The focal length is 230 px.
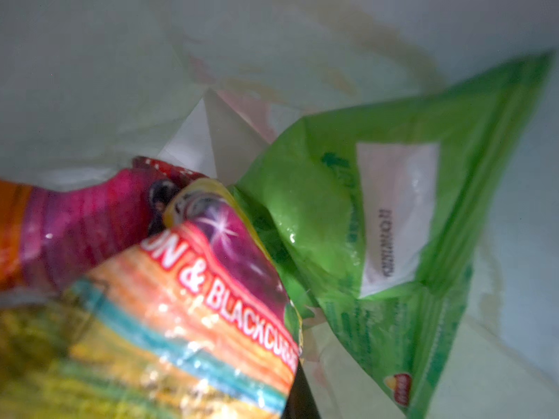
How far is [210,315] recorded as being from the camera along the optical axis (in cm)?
6.1

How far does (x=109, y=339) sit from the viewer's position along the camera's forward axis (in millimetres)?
50

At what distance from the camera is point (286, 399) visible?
0.064 metres

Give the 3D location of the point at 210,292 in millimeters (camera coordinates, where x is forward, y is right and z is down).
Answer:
(63, -19, 22)

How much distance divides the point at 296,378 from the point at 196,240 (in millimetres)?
53

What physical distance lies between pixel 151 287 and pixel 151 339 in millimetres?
11

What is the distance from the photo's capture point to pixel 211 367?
0.189 ft

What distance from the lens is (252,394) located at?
6.0cm

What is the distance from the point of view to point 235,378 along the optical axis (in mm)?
59

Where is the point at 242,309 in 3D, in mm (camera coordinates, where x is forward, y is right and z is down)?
(68, -11, 28)

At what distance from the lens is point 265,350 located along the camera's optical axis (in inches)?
2.65

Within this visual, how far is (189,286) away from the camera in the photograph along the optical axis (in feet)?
0.197

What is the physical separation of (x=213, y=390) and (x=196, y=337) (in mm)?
13

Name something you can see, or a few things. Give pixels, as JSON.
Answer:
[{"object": "green bag", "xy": [401, 217]}]
